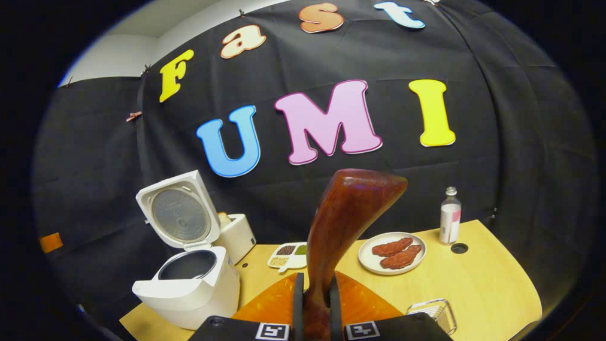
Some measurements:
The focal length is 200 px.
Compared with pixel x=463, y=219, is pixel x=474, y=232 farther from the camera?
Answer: No
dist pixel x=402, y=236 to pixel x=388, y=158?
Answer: Approximately 31.5 cm
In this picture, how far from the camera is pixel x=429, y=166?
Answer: Approximately 60.6 cm
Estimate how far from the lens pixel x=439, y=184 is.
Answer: Approximately 60.4 cm
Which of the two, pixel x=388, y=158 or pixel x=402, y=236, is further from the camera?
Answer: Pixel x=388, y=158
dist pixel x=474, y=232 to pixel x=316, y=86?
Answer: Approximately 80.5 cm
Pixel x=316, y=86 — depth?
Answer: Approximately 67.0 cm
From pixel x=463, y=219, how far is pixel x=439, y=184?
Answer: Approximately 24.5 cm
